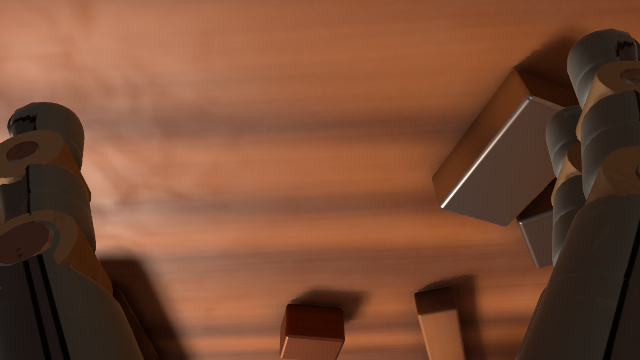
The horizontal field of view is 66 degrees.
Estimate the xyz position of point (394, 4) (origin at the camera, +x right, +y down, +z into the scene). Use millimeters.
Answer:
(25, -59, 166)

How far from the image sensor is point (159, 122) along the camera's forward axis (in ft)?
0.644

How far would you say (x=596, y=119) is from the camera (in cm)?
8.5

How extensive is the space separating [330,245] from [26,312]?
0.617ft

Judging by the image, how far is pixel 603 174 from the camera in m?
0.071

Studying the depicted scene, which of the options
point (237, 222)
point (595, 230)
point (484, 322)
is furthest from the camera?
point (484, 322)

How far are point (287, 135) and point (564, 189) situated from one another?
122 mm

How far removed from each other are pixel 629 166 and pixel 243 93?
142 millimetres

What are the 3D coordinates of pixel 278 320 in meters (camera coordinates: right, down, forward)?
(-0.025, 0.085, 0.296)

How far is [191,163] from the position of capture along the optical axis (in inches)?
8.32

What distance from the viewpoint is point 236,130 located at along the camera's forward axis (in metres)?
0.200

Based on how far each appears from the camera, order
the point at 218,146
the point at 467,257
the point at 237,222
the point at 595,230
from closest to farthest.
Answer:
the point at 595,230 < the point at 218,146 < the point at 237,222 < the point at 467,257

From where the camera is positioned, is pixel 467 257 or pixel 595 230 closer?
pixel 595 230

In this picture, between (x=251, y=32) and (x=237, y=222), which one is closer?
(x=251, y=32)

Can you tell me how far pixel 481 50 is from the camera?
0.178 m

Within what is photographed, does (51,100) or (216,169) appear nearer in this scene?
(51,100)

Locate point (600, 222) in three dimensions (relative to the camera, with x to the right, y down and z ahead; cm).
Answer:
(3.7, 0.6, 6.5)

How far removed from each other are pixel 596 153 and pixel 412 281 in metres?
0.202

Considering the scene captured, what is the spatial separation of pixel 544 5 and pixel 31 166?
161 mm

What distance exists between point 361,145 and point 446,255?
0.089 metres

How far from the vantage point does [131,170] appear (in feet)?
0.700

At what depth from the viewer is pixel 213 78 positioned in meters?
0.183

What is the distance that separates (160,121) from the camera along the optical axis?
0.196 m
